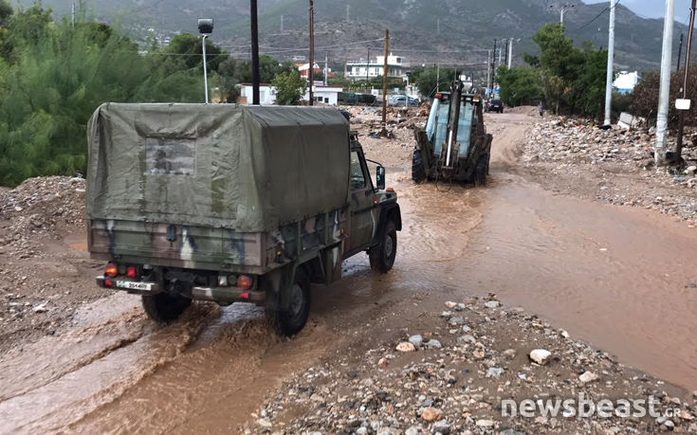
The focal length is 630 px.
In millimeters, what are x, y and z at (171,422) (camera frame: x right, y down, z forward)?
(-1424, 1645, 5070)

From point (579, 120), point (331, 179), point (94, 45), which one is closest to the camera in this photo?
point (331, 179)

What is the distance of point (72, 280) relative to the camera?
873 cm

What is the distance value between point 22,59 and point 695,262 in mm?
16091

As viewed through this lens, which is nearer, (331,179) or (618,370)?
(618,370)

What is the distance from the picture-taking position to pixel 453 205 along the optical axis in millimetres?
16250

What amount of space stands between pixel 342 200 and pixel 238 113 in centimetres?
201

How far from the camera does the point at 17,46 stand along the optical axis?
63.5 ft

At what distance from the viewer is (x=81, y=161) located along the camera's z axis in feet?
50.6

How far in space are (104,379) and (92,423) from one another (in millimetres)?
824

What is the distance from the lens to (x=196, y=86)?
20.9 m

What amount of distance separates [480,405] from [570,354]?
61.7 inches

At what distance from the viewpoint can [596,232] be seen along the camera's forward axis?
13.1 meters

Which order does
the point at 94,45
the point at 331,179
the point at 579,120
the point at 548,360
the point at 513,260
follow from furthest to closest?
the point at 579,120, the point at 94,45, the point at 513,260, the point at 331,179, the point at 548,360

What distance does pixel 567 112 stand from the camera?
43500mm

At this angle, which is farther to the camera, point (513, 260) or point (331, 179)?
point (513, 260)

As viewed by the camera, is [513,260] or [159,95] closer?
[513,260]

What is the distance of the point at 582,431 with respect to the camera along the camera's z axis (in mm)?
4645

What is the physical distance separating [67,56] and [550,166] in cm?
1581

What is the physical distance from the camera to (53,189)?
12.4 metres

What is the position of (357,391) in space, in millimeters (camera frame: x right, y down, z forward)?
(72, 1476, 5340)

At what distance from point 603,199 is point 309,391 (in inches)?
521

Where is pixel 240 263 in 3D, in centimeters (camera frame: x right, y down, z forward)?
(-100, 43, 582)
